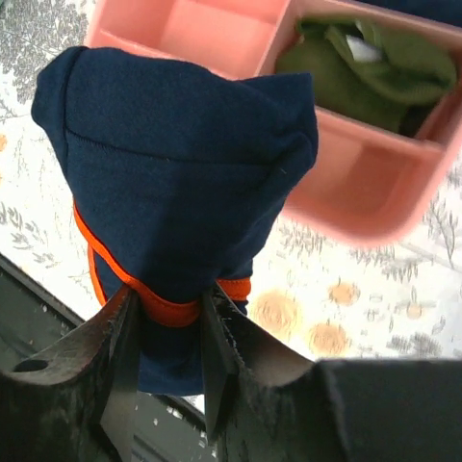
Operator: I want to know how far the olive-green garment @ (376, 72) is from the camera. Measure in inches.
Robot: 9.2 in
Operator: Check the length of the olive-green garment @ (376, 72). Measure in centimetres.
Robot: 9.2 cm
